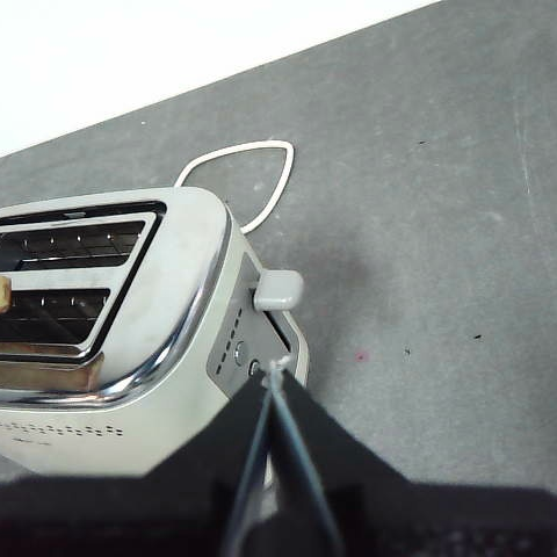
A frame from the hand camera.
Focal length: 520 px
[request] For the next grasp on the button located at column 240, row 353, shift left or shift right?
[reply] left
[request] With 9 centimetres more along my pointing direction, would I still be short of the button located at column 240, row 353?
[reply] Yes
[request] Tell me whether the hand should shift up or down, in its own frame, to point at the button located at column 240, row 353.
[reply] Down
